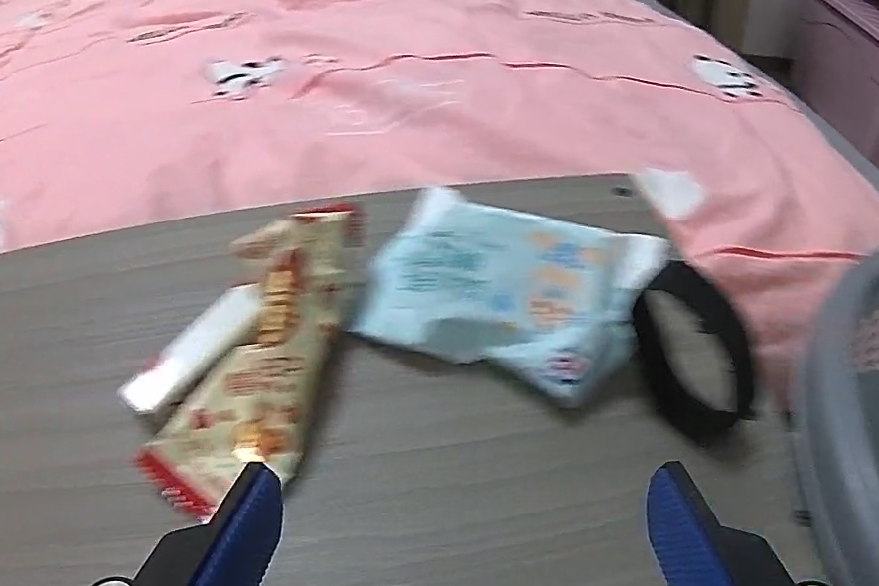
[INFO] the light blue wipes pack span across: 2.2 in
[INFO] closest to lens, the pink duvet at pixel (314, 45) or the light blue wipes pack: The light blue wipes pack
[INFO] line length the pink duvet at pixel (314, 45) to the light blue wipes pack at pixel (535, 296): 19.2 in
